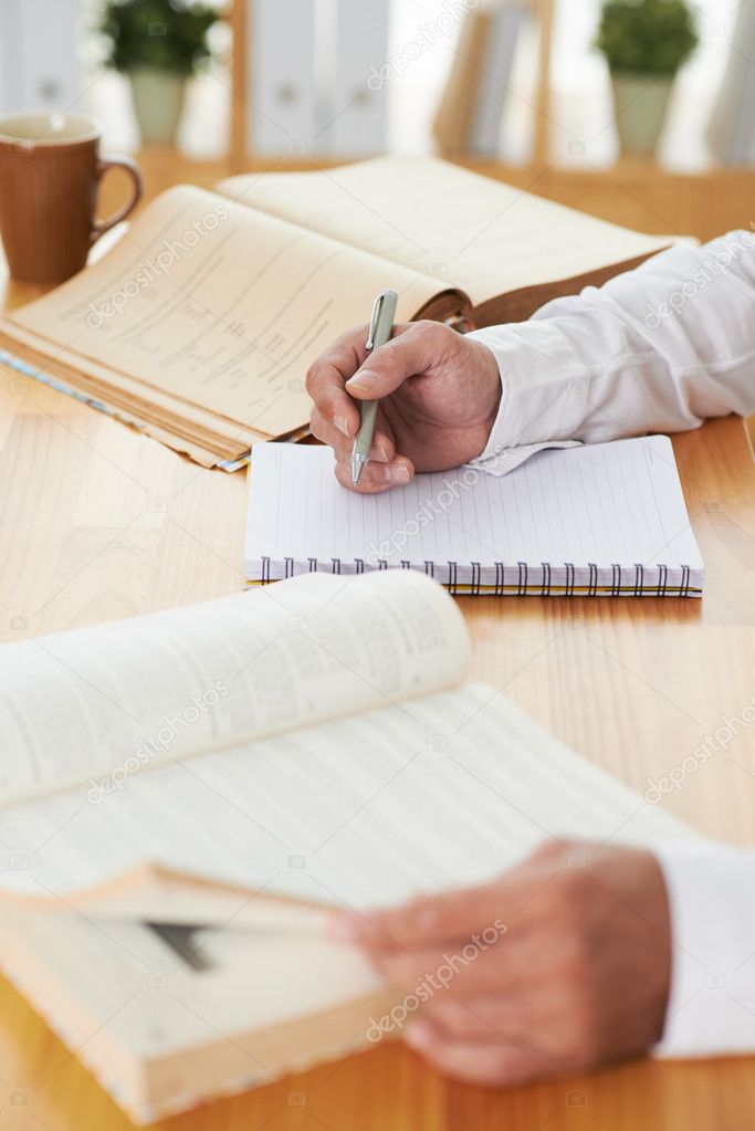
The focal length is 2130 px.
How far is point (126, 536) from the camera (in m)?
1.04
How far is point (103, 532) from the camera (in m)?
1.04
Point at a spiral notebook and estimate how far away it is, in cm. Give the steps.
Location: (485, 524)
Edges: (248, 517), (692, 531)
Size in pixels = sqrt((692 - 248)^2 + (531 - 517)^2) = 444 px
Actual size ≈ 21.4 cm
Distance = focal length * actual size / size in pixels = 2130 * 21.4 / 444 = 102.7 cm
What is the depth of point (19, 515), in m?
1.06
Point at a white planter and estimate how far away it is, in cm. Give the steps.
Location: (640, 110)
Edges: (637, 156), (643, 75)
Size in pixels = sqrt((643 - 637)^2 + (156 - 75)^2) = 81 px
Actual size ≈ 8.4 cm
Distance = focal length * actual size / size in pixels = 2130 * 8.4 / 81 = 220.9 cm
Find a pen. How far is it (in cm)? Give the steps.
Location: (369, 406)
Edges: (356, 483), (388, 291)
Size in pixels = sqrt((388 - 356)^2 + (483 - 291)^2) = 195 px
Actual size ≈ 9.9 cm
Distance = focal length * actual size / size in pixels = 2130 * 9.9 / 195 = 108.1 cm
